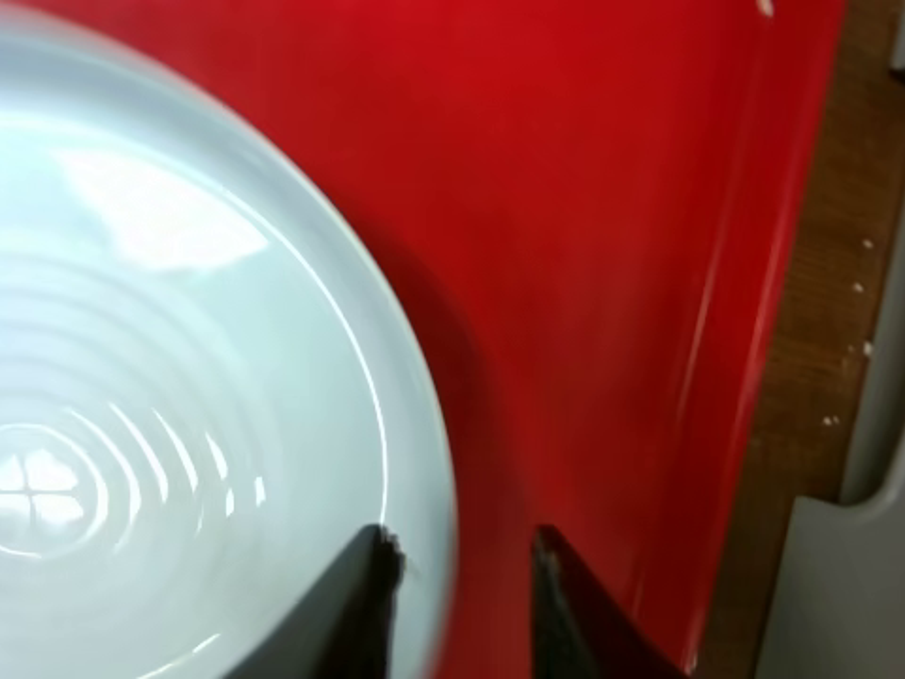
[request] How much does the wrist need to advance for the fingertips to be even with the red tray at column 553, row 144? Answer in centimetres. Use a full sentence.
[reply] In the gripper's forward direction, the gap from the tips to the red tray at column 553, row 144 measures 11.5 cm.
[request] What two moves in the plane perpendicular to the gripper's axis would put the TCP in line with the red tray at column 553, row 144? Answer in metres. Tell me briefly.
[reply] Move 0.026 m to the right and 0.045 m up.
